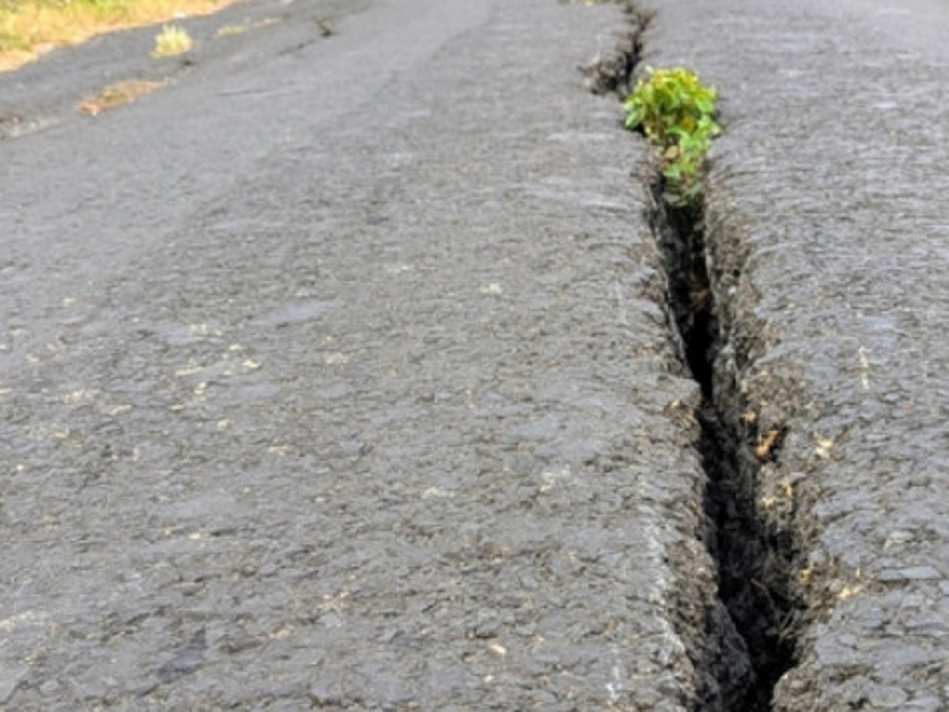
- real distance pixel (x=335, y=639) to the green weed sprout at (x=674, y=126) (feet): 4
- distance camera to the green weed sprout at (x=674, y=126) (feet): 7
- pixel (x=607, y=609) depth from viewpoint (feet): 4
